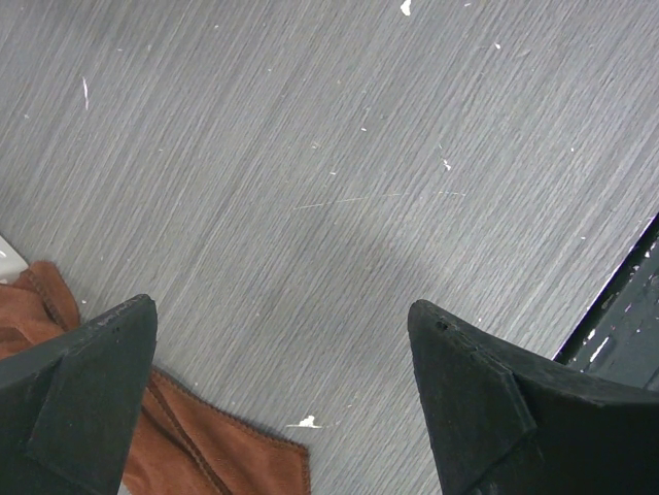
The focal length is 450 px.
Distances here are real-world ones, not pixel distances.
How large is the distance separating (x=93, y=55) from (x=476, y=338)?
1.146 feet

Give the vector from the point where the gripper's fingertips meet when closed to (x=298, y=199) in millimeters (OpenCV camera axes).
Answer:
(-5, -51, 152)

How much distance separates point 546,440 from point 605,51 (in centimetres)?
28.4

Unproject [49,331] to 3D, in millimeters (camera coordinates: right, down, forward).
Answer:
(-183, 55, 273)

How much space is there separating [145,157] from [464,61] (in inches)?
8.93

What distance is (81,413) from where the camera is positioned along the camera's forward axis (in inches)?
3.60

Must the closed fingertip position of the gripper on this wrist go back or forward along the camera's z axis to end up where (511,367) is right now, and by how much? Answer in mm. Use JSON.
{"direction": "back", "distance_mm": 61}

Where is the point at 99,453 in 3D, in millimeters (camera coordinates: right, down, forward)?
(-55, 49, 100)

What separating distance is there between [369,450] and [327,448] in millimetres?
27

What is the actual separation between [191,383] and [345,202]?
0.166 meters

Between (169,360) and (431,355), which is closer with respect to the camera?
(431,355)

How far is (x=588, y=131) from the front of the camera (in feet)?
0.911

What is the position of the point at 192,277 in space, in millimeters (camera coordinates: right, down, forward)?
(-98, 22, 309)

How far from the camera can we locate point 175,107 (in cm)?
31.3

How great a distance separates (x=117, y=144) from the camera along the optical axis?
1.047ft

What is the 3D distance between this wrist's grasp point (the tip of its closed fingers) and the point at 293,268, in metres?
0.151

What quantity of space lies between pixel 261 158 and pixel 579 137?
0.197 metres

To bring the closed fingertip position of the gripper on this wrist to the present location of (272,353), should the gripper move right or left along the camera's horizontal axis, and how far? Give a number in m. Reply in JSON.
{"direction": "left", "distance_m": 0.023}

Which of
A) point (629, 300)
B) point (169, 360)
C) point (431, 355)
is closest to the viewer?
point (431, 355)

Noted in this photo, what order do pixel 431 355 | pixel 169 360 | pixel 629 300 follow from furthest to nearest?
pixel 169 360, pixel 629 300, pixel 431 355

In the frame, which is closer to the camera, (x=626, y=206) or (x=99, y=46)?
(x=626, y=206)

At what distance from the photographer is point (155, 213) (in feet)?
1.028

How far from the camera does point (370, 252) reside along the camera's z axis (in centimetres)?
29.3

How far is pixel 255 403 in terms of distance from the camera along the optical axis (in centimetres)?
30.1

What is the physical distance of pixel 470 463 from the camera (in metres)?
0.098

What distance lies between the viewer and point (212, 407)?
30.2 centimetres
